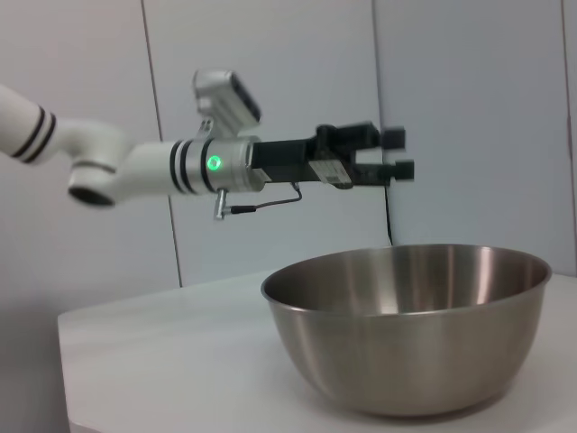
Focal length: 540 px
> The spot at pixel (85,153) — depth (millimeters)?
575
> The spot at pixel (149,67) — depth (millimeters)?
825
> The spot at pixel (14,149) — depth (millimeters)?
563
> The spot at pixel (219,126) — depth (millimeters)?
562
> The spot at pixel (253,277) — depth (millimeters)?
901
